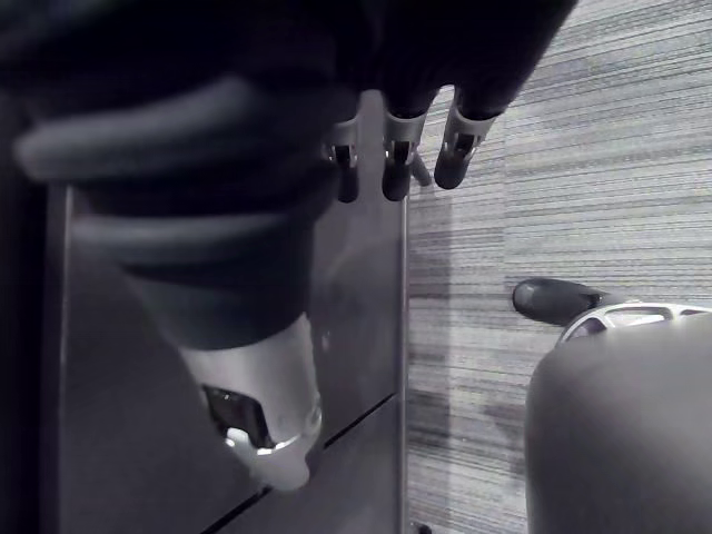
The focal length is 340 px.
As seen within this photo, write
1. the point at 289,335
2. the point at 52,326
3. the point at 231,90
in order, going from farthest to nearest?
the point at 52,326
the point at 289,335
the point at 231,90

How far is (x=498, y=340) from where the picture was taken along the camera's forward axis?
55.1 cm

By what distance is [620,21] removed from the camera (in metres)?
0.498

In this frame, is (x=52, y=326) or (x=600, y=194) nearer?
(x=52, y=326)

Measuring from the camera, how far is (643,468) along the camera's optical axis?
4.40 inches

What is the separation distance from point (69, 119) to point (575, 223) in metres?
0.621

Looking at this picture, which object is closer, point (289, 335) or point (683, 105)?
point (289, 335)

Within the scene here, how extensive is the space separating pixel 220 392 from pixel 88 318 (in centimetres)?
7.8

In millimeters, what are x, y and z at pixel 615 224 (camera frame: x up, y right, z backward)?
(82, 402, -498)

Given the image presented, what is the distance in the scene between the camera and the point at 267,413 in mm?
66

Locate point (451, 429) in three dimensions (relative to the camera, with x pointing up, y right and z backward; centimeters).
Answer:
(-26.0, 17.9, -57.5)

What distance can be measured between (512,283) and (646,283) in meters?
0.177

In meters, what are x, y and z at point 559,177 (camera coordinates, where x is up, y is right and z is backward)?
(0.162, 0.337, -0.531)

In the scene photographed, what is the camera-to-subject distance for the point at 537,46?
2.82 inches

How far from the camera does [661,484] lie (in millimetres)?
106

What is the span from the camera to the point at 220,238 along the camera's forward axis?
0.161 feet

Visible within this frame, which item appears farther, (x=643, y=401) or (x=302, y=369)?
(x=643, y=401)

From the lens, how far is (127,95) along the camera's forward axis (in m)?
0.041

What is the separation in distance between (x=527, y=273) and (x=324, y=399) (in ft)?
1.452

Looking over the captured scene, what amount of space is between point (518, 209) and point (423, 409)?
15.14 inches

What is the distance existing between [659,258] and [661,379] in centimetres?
47.3

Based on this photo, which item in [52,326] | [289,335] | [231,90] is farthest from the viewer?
[52,326]

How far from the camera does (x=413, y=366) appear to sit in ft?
2.035
